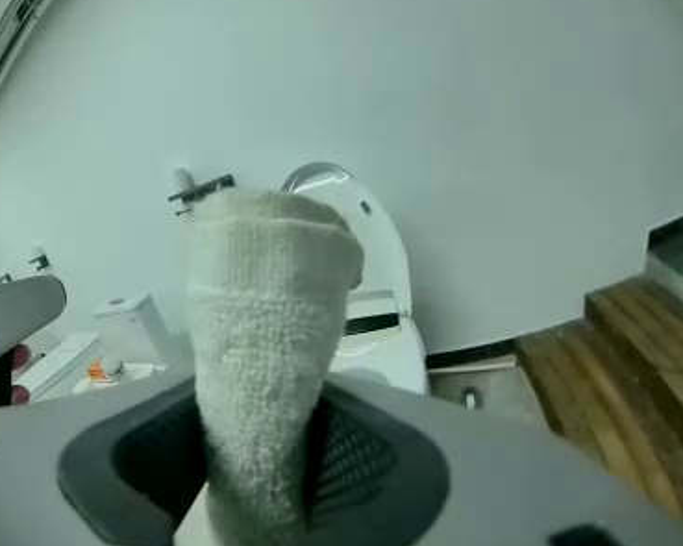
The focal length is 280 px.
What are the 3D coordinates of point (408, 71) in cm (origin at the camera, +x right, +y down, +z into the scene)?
(26.2, -65.8, 82.4)

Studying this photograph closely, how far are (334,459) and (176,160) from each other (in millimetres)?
1276

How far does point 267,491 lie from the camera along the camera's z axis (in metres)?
0.080

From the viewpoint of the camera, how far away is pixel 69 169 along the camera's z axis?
3.441ft

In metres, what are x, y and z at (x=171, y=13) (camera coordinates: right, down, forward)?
(-0.638, -1.093, 0.720)

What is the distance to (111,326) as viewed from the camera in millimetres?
1007

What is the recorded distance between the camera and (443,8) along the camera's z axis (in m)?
0.721

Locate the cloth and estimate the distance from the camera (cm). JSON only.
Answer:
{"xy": [258, 356], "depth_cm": 6.7}

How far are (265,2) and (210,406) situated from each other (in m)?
1.228

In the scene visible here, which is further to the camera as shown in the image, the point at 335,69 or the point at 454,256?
the point at 454,256

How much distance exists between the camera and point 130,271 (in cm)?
127.8

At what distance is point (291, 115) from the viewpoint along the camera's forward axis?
908 mm

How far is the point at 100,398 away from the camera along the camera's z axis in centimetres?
5.7

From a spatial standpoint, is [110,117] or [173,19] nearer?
[173,19]

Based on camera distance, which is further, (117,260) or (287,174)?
(117,260)

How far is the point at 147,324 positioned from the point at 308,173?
93.1 centimetres

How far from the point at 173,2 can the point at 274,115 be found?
719mm

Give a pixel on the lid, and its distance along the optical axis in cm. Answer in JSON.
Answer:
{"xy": [382, 250], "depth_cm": 90.0}

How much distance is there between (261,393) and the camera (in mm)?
70
